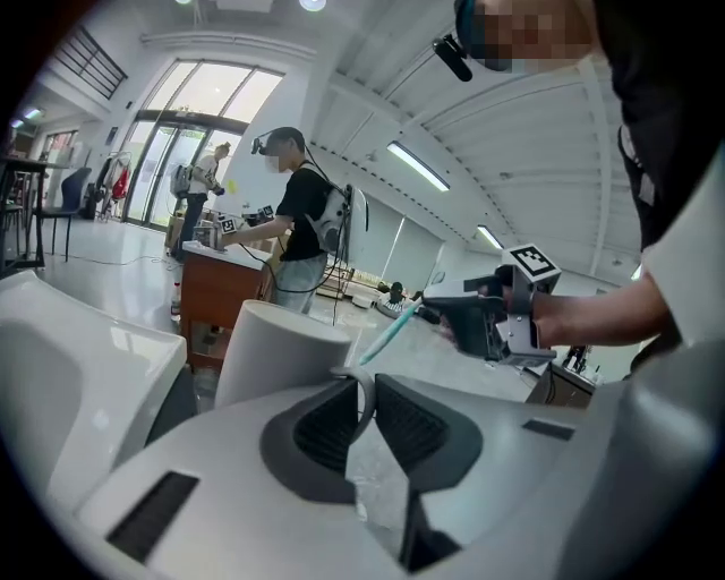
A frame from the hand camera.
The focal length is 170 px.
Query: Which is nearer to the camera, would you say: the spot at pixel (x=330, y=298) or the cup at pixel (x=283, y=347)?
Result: The cup at pixel (x=283, y=347)
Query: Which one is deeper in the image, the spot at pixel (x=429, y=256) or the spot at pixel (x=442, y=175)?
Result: The spot at pixel (x=429, y=256)
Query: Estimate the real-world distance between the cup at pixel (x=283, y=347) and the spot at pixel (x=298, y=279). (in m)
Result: 0.92m
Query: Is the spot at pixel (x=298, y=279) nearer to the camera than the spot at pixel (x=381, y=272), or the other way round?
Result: The spot at pixel (x=298, y=279)
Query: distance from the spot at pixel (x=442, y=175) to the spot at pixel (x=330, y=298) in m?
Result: 3.28m
